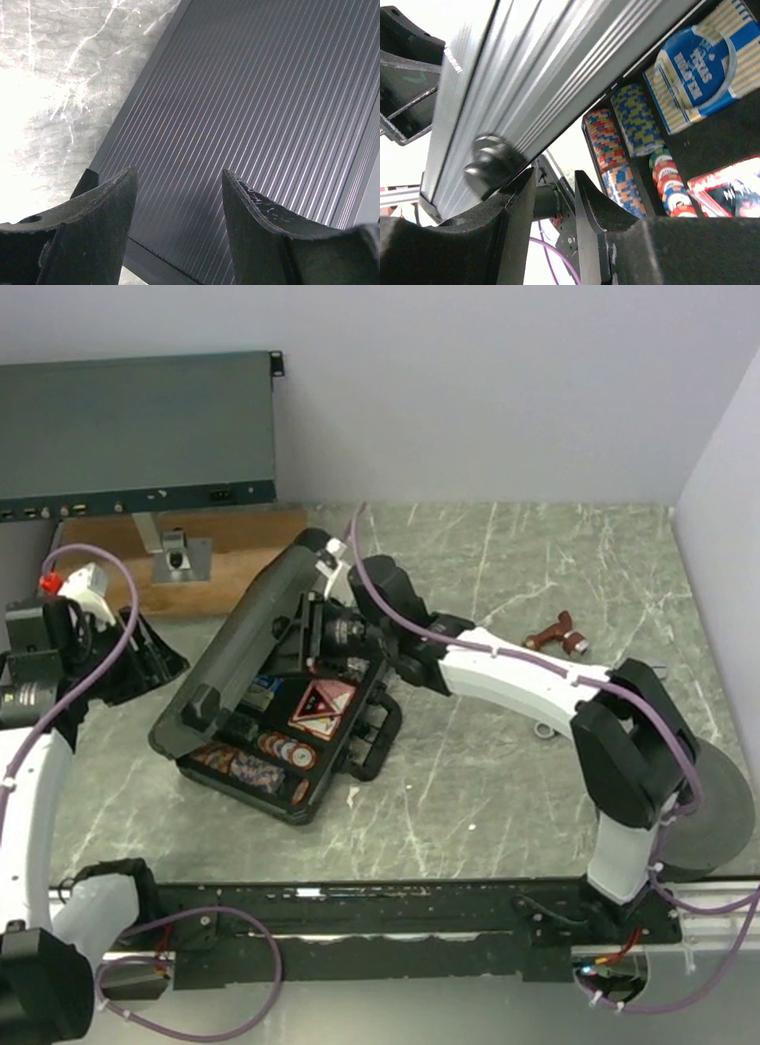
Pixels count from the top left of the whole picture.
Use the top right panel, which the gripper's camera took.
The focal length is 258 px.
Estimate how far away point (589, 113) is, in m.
0.30
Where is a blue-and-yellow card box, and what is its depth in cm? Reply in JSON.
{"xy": [718, 59], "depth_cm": 18.1}
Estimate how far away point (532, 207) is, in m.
0.13
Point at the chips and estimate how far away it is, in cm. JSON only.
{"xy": [609, 140], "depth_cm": 28.5}
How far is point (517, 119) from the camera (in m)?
0.10
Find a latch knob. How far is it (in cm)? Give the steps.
Pixel: (491, 160)
Endpoints: (467, 182), (511, 143)
Apparent size = sqrt((511 - 467)**2 + (182 - 143)**2) = 59 px
Actual size ~ 2.7 cm
Distance from the camera = focal length * actual size / apparent size = 258 * 2.7 / 59 = 11.8 cm
